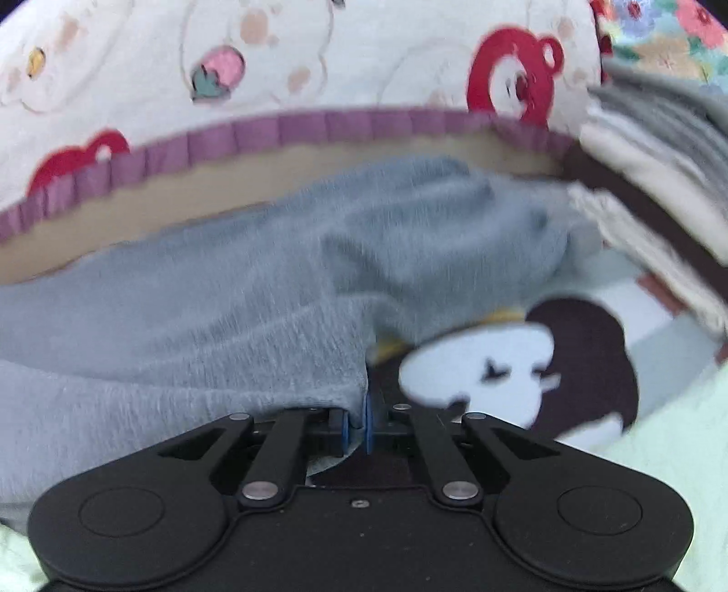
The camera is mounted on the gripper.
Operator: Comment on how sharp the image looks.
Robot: The image is rather soft, with the fabrics in the background looking blurry.
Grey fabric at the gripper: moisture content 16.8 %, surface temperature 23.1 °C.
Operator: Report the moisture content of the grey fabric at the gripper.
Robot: The moisture content of the grey fabric is 16.8 %.
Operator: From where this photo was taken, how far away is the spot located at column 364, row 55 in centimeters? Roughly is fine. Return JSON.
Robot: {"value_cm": 33}
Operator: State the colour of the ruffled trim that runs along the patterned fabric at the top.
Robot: The ruffled trim is a muted purple.
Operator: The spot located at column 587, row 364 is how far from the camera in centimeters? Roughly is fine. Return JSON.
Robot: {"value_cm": 21}
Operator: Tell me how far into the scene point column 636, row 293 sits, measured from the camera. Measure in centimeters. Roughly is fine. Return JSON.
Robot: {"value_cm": 26}
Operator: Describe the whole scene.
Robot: A black two-fingered gripper is at the bottom of the view, with a grey piece of fabric bunched up at its fingertips. The fabric lies over a surface with a dark brown and white cartoon-like print. Behind it is a white fabric with printed pictures and a ruffled edge, and a stack of folded fabrics sits on the right.
